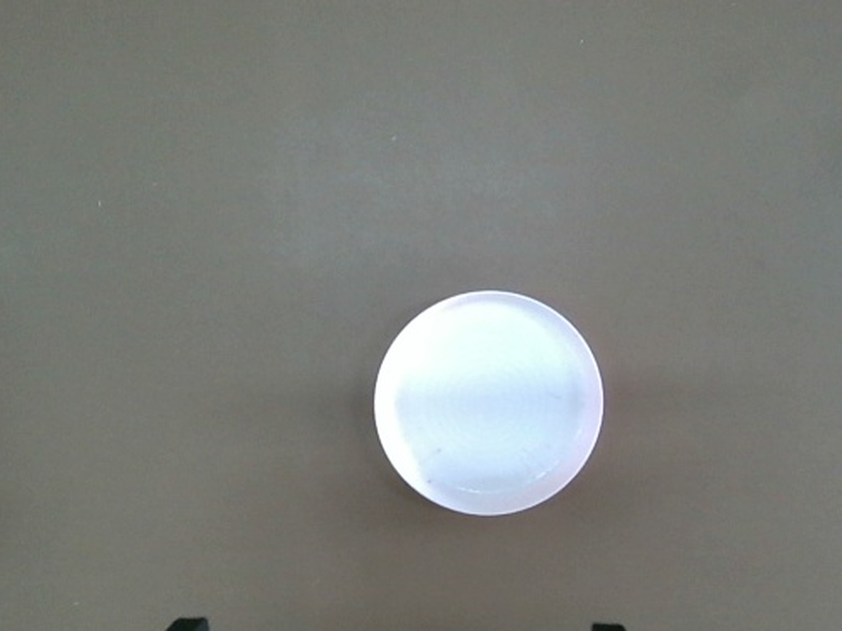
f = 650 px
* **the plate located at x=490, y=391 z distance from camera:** 0.534m
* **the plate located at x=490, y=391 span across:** 0.185m
